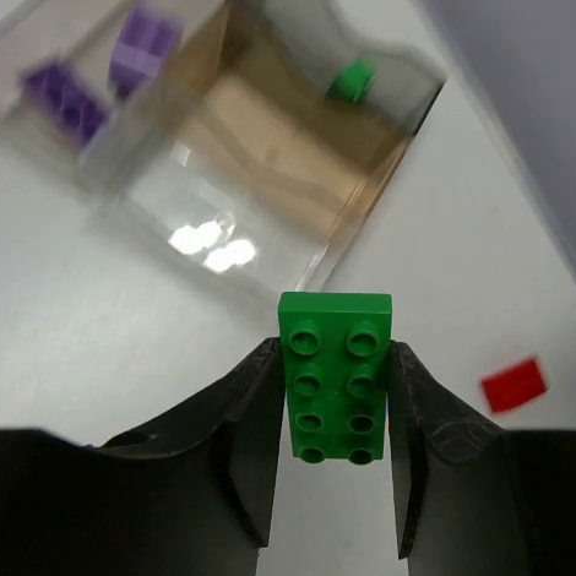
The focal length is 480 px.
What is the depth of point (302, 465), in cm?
34.5
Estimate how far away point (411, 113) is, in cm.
42.1
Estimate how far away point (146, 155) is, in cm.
34.6
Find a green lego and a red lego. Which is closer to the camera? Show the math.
Green lego: at (335, 336), depth: about 13.8 cm
Red lego: at (517, 385), depth: about 40.9 cm
Comparison: 13.8 < 40.9
Answer: green lego
